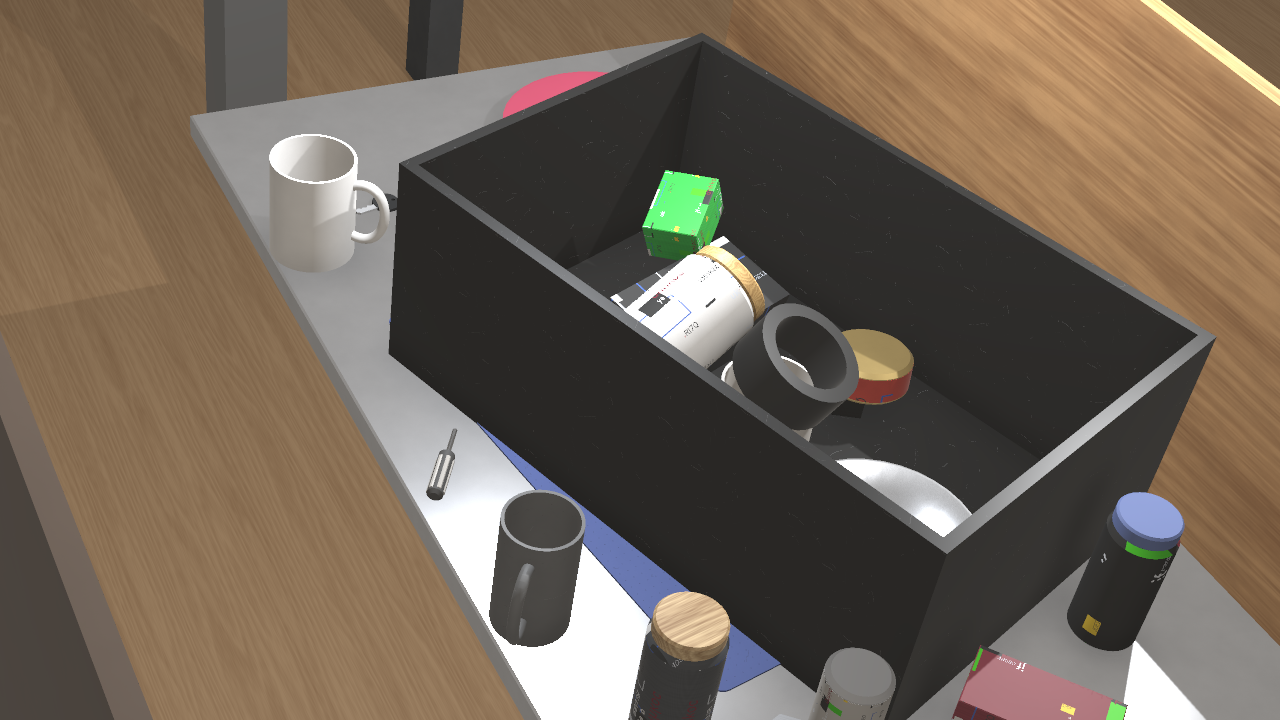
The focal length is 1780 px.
<question>Which one is deeper in the image, the jar @ (1125, 571) or point (891, 234)?
Options: point (891, 234) | the jar @ (1125, 571)</question>
<answer>point (891, 234)</answer>
<question>Which one's further back, the box @ (682, 215) or point (504, 562)?
Options: the box @ (682, 215) | point (504, 562)</question>
<answer>the box @ (682, 215)</answer>
<question>Between point (145, 479) and point (1252, 214), which is at greater depth?
Options: point (1252, 214) | point (145, 479)</question>
<answer>point (145, 479)</answer>
